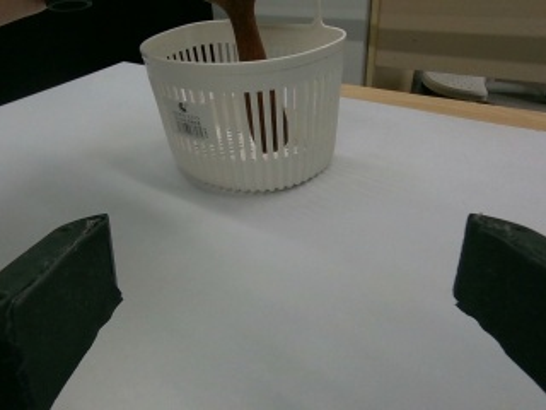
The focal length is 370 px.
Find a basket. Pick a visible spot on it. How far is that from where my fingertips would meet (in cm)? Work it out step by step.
Where the fingertips would meet: pixel (281, 226), depth ~ 11.2 cm
Basket: pixel (248, 111), depth ~ 25.1 cm
Forward = object depth - fingertip depth = 25.1 - 11.2 = 13.9 cm
Right of the fingertips ~ -1.1 cm
Down from the fingertips ~ -6.9 cm
Distance = sqrt(forward**2 + right**2 + down**2) = sqrt(13.9**2 + (-1.1)**2 + (-6.9)**2) = 15.6 cm
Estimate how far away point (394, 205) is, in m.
0.261
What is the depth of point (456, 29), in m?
1.213
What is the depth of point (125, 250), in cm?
25.0
